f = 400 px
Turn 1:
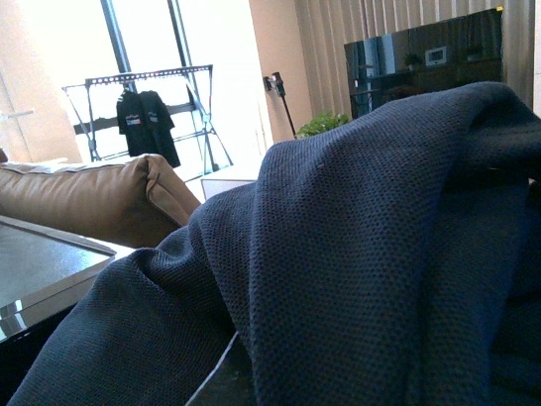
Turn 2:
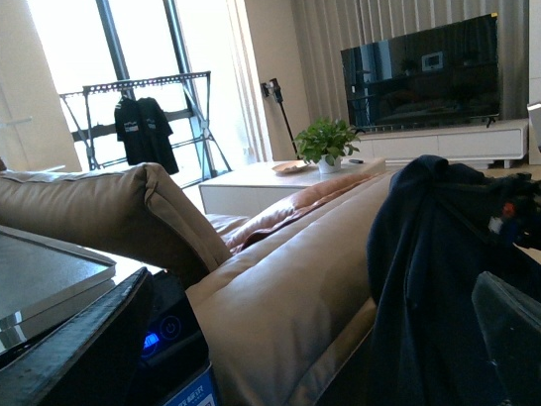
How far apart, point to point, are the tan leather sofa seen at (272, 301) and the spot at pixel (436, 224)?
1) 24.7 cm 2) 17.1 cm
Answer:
1)
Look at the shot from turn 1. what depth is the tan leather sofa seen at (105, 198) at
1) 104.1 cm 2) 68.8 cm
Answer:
2)
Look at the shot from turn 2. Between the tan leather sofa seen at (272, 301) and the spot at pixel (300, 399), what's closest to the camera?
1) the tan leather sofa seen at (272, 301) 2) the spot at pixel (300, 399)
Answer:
2)
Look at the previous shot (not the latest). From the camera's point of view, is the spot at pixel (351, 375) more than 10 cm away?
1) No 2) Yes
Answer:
1)
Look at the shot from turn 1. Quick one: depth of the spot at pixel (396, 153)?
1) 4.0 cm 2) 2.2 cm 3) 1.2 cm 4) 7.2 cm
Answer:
4)
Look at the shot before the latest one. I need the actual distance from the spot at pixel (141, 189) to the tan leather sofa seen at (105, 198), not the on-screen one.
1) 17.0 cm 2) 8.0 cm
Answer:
2)
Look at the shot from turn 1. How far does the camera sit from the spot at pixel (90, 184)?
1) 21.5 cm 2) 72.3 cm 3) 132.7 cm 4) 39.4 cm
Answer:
2)
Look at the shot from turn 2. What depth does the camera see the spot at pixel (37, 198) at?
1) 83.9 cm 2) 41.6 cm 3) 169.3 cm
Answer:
1)
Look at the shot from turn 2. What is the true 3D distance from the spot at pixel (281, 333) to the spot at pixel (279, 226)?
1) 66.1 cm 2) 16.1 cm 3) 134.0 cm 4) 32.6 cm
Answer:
1)
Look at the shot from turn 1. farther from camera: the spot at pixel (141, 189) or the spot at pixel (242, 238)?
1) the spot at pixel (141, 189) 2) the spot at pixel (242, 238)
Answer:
1)
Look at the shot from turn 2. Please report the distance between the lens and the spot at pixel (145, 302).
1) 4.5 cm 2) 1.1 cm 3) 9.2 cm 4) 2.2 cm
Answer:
3)
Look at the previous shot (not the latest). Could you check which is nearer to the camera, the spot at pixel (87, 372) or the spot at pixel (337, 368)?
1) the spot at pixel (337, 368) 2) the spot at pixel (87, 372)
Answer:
1)
